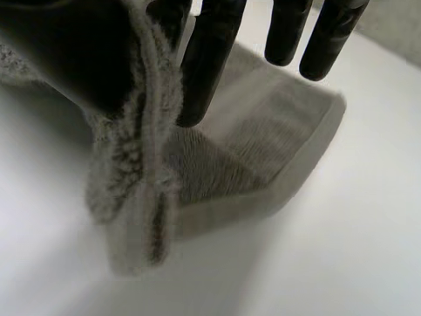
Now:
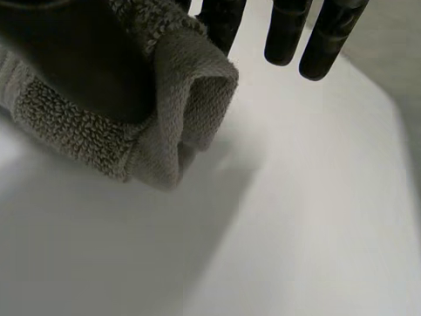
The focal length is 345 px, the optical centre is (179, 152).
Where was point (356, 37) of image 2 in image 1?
out of view
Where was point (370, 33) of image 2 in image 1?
out of view
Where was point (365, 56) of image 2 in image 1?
out of view
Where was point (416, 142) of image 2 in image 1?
out of view
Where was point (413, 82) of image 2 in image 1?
out of view
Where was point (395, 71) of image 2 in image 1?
out of view
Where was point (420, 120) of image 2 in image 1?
out of view
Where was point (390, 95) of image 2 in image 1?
out of view
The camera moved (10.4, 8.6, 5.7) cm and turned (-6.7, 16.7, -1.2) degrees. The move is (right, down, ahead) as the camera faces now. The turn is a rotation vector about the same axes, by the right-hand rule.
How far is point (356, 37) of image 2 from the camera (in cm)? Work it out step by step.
In image 1: out of view, so can't triangulate
Estimated depth ≈ 58.3 cm
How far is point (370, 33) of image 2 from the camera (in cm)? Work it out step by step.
In image 1: out of view, so can't triangulate
Estimated depth ≈ 57.4 cm
